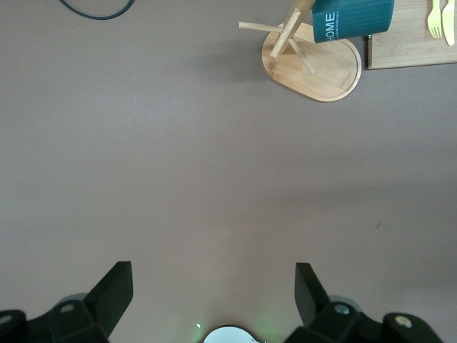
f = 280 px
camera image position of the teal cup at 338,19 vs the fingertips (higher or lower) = higher
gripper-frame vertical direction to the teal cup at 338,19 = up
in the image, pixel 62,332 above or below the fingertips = below
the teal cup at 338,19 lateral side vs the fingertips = right
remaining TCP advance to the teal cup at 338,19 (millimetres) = 225
